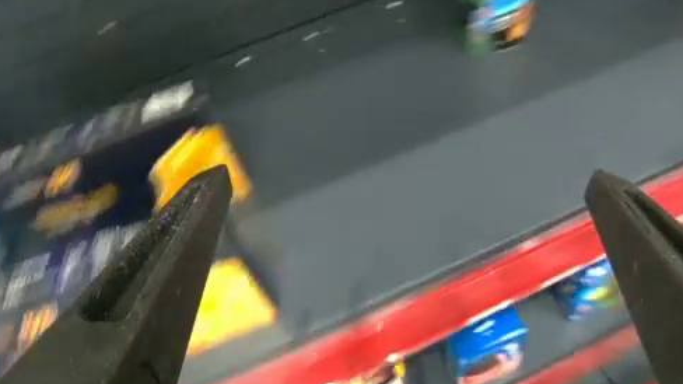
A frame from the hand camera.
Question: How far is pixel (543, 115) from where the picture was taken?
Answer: around 37.5cm

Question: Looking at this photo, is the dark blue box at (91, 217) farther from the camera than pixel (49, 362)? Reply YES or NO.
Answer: YES

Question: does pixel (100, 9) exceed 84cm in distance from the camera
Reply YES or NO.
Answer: NO

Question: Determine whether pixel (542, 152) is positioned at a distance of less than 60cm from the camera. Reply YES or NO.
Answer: YES

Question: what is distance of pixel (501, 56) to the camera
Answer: around 42.8cm

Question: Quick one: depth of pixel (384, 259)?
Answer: around 31.4cm

